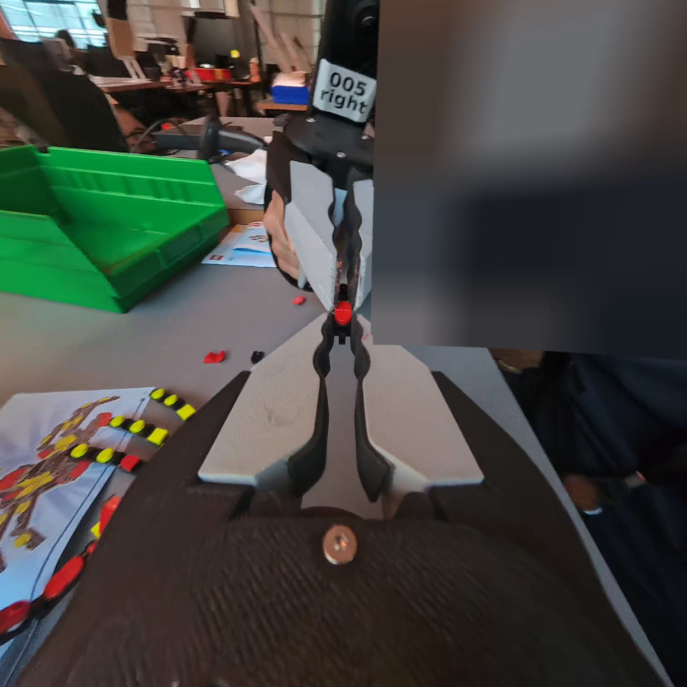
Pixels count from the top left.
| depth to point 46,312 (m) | 0.296 |
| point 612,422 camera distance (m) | 0.239 |
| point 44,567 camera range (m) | 0.139 |
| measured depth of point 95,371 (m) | 0.241 |
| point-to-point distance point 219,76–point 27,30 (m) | 3.185 |
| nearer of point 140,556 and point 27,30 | point 140,556 |
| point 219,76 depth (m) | 3.969 |
